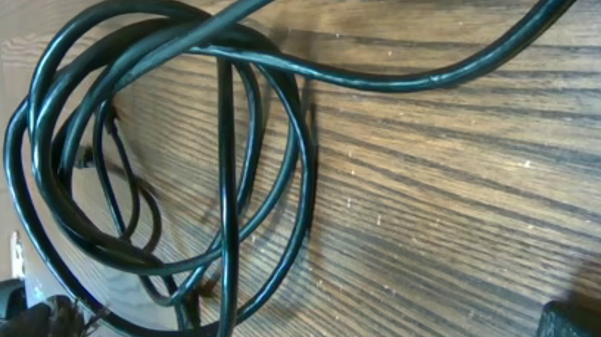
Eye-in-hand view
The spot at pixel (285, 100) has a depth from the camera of 6.1 inches.
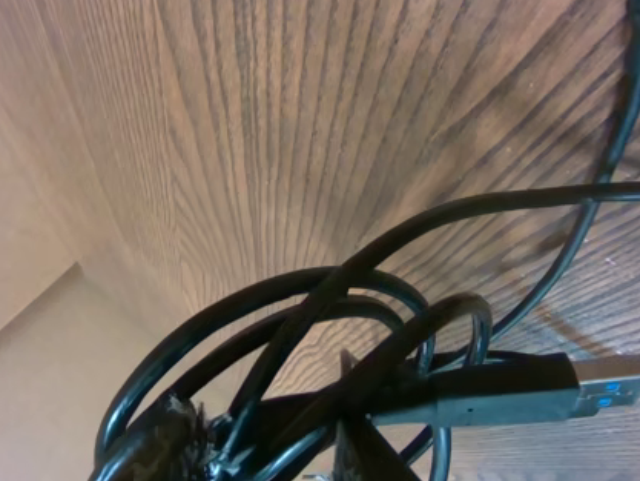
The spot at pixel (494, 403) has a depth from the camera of 4.2 inches.
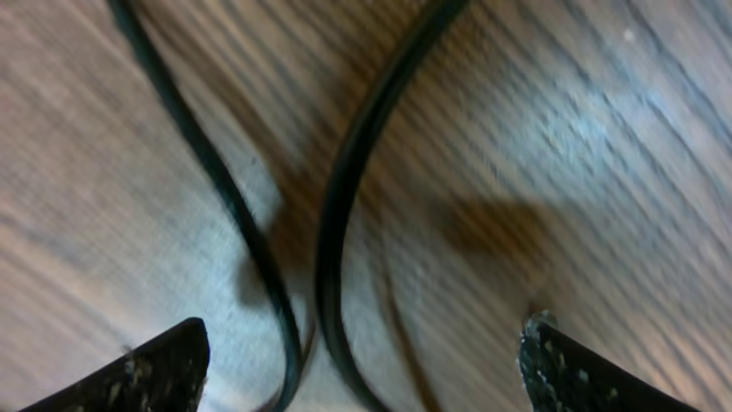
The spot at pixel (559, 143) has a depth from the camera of 3.1 inches.
